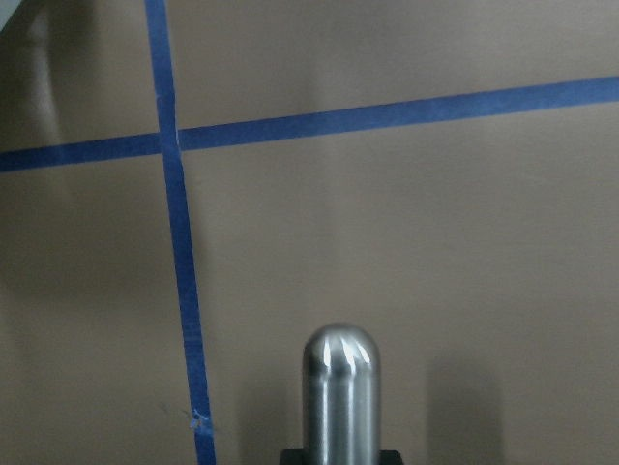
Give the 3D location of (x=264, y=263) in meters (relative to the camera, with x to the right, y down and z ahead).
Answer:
(-0.021, 0.013, 0.204)

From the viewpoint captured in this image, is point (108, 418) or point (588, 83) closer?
point (588, 83)

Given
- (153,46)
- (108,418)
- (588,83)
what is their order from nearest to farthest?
(588,83) → (153,46) → (108,418)

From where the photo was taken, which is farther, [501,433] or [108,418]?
[108,418]

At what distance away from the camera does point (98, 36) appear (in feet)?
0.688

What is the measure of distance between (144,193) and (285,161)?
70 mm

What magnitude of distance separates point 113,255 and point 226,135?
0.081m

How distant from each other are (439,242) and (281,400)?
0.101 meters

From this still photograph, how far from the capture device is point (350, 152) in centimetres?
19.4

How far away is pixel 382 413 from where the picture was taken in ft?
0.659

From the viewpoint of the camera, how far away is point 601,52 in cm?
17.4

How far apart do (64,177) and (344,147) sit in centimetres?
13.7

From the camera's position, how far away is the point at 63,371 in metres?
0.229

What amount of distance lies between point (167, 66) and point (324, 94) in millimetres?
74

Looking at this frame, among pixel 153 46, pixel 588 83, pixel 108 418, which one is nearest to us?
pixel 588 83

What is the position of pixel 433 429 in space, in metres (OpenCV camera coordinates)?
(0.054, 0.085, 0.198)

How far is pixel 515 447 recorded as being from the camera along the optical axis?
0.192m

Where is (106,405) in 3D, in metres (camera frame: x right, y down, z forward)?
(-0.102, 0.086, 0.226)

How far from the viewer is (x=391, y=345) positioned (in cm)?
19.8

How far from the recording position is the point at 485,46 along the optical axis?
0.595ft

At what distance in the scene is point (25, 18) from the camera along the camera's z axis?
21.5cm

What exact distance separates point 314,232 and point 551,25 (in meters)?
0.126

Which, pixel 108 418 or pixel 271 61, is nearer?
pixel 271 61
